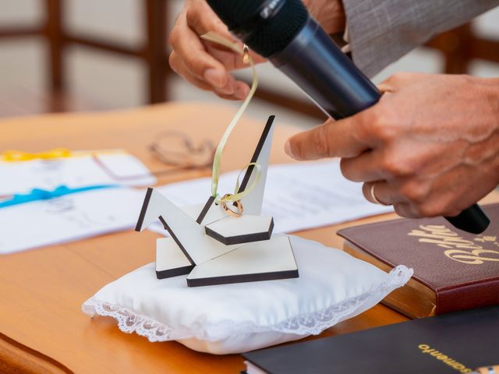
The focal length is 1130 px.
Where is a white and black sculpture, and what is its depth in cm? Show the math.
Pixel: (221, 233)
Edge pixels: (156, 250), (273, 220)
Span in pixels = √((273 - 156)² + (250 - 220)²) = 121 px
Physical span ≈ 8.2 cm
Distance from the camera = focal length · physical span / span in pixels = 1130 · 8.2 / 121 = 76.6 cm
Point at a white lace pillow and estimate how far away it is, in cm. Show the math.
Pixel: (246, 301)
Edge pixels: (87, 313), (410, 276)
Span in pixels = √((410 - 87)² + (313 - 276)²) = 325 px
Physical span ≈ 21.4 cm
Distance from the camera = focal length · physical span / span in pixels = 1130 · 21.4 / 325 = 74.4 cm
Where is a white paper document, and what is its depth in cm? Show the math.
Pixel: (290, 195)
Edge pixels: (157, 188), (391, 207)
Span in pixels = √((391 - 157)² + (207 - 188)²) = 235 px
Physical span ≈ 22.3 cm
Distance from the camera = focal length · physical span / span in pixels = 1130 · 22.3 / 235 = 107.2 cm
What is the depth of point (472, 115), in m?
0.742
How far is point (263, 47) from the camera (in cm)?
67.7
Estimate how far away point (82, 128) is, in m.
1.381
